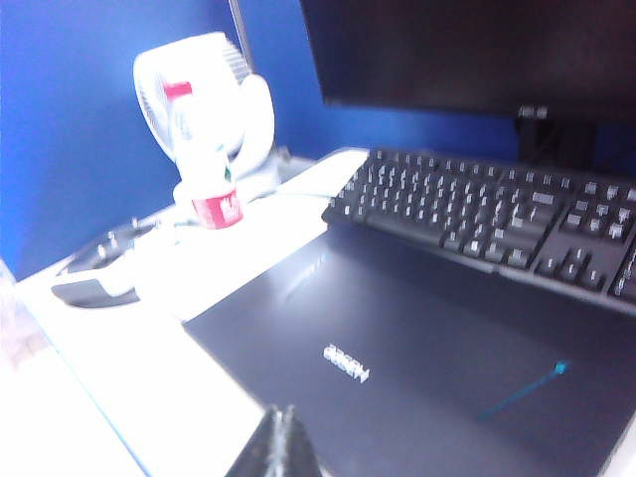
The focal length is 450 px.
The point at [189, 431]: less than 16 cm from camera? Return a boolean.
false
Please report how much more distance separates the camera from the point at [522, 286] than from the lid seen at [428, 368]. Answer in centimetres. Tell me briefly.
Roughly 5.4 cm.
Which is at a greater distance from the camera, the point at [239, 174] or the point at [265, 371]? Answer in a sentence.
The point at [239, 174] is farther.
How far back from the lens is the point at [446, 248] in centimetres? Tell me briefly.
About 49.6 cm from the camera.
Is it the point at [206, 96] or the point at [154, 275] that's farther from the camera? Answer in a sentence.
The point at [206, 96] sits farther back.
how far away is the point at [154, 275] from the lid seen at [428, 368]
Answer in centimetres. Answer in a sentence.
It's about 40.0 cm.
